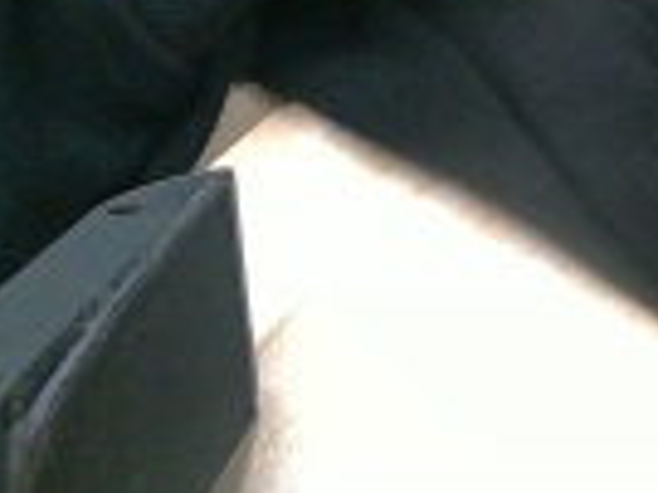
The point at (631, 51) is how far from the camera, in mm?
About 95 mm.
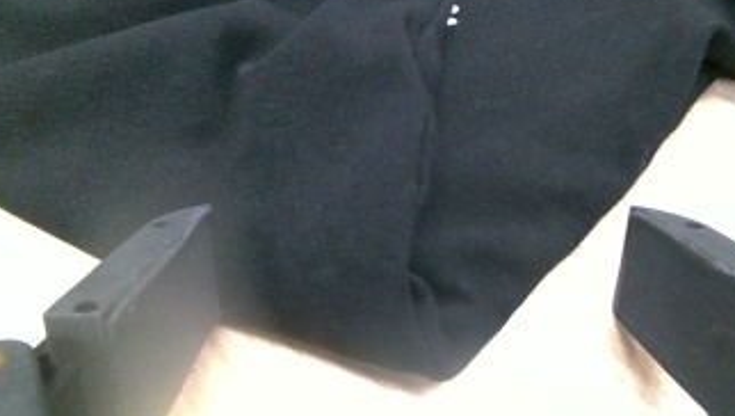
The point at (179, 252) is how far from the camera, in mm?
About 74 mm.
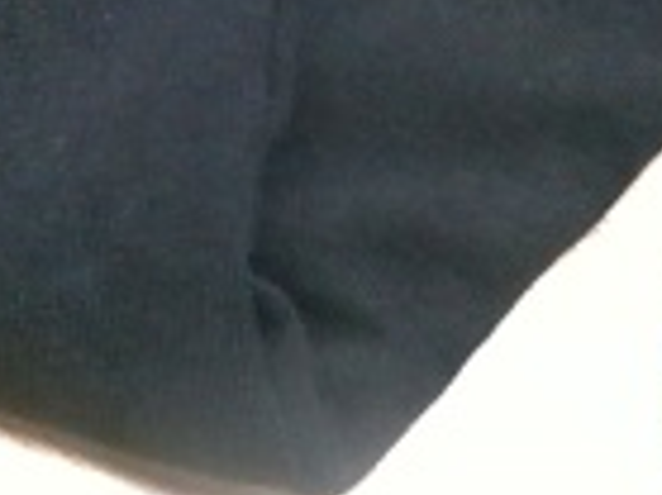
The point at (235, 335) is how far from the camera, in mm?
About 80 mm.
